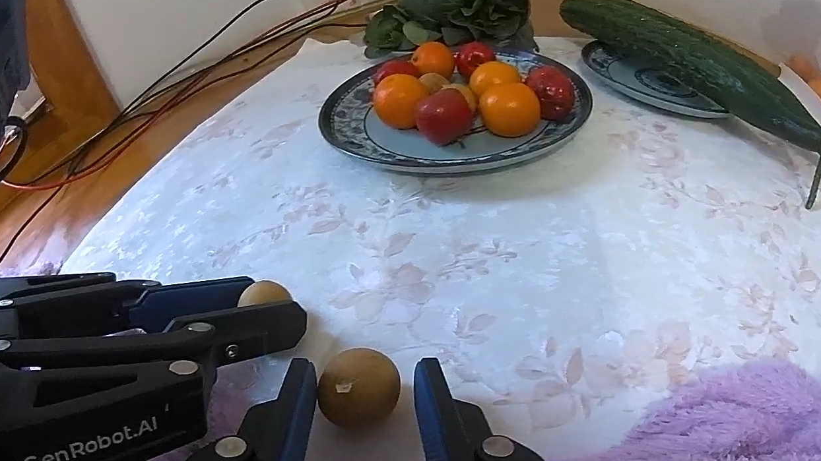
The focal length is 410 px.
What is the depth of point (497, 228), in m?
0.177
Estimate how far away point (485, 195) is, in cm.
19.3
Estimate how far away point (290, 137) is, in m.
0.284
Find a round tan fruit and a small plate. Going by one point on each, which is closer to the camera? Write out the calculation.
Round tan fruit: pixel (360, 378), depth ≈ 11.5 cm
Small plate: pixel (635, 77), depth ≈ 24.2 cm
Compare the depths: 11.5 < 24.2
Answer: round tan fruit
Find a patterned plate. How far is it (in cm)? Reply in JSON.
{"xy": [350, 125], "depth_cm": 25.6}
